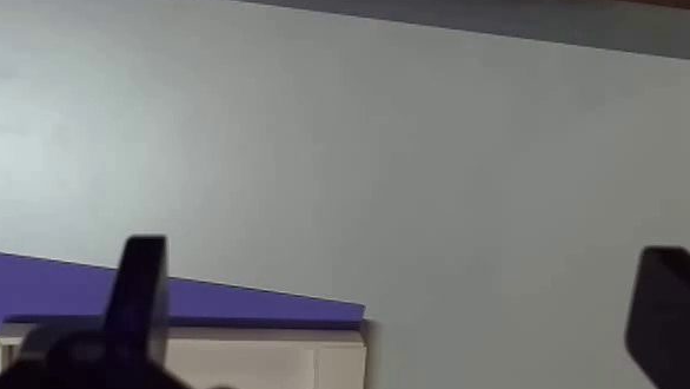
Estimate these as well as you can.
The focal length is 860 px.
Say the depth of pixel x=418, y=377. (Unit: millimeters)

approximately 719 millimetres

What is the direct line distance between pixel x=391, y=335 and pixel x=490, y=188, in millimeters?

approximately 142 millimetres

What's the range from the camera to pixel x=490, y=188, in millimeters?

approximately 677 millimetres

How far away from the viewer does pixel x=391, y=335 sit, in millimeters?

approximately 704 millimetres

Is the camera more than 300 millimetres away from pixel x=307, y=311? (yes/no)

yes

